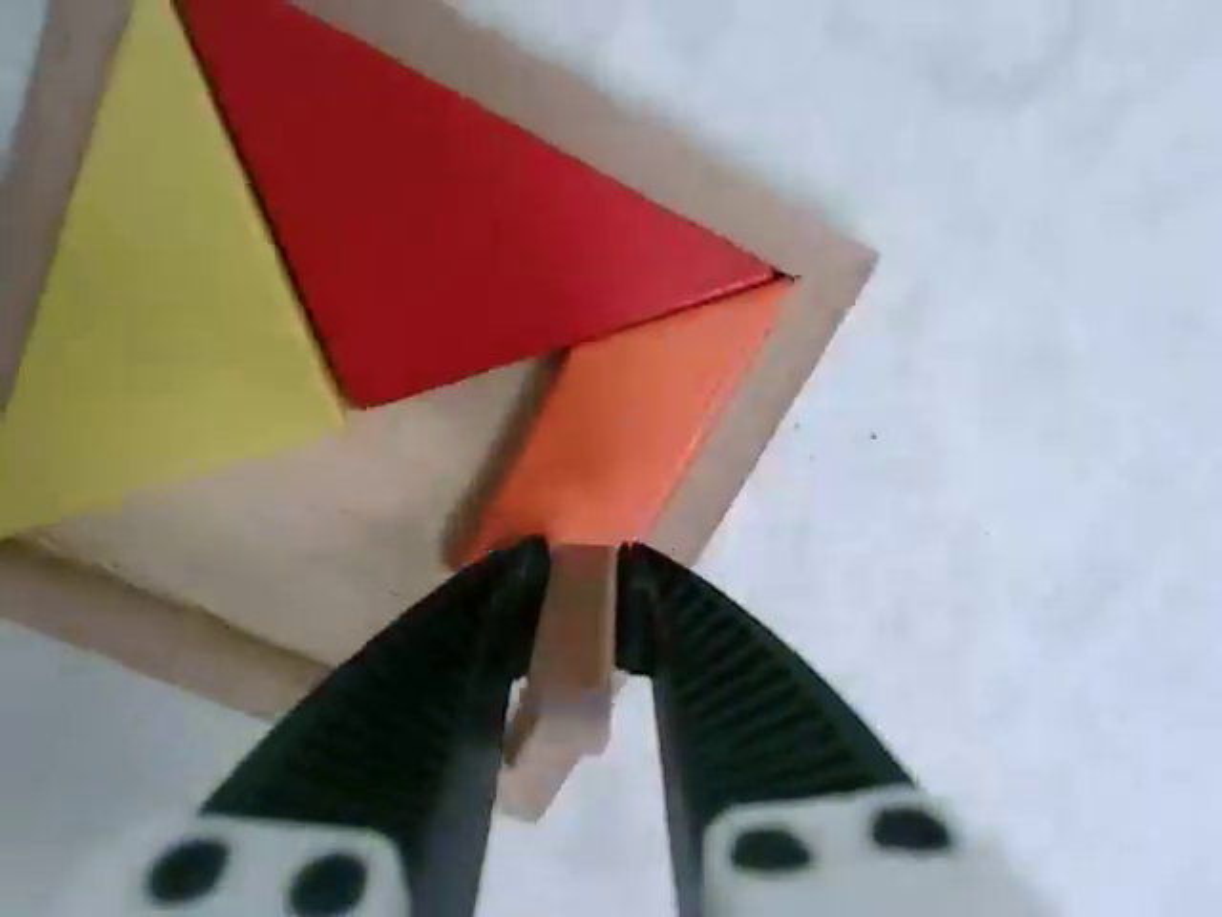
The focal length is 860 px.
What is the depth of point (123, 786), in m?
0.18
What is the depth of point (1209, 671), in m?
0.17
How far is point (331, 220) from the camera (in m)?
0.14
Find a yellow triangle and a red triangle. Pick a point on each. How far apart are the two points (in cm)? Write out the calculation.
Yellow triangle: pixel (172, 363), depth ≈ 14.5 cm
Red triangle: pixel (455, 249), depth ≈ 13.9 cm
Offset in the image plane ≈ 5.1 cm
Depth offset = 14.5 − 13.9 = 0.6 cm
Total distance = √(offset in the image plane² + depth offset²) = √(5.1² + 0.6²) = 5.1 cm
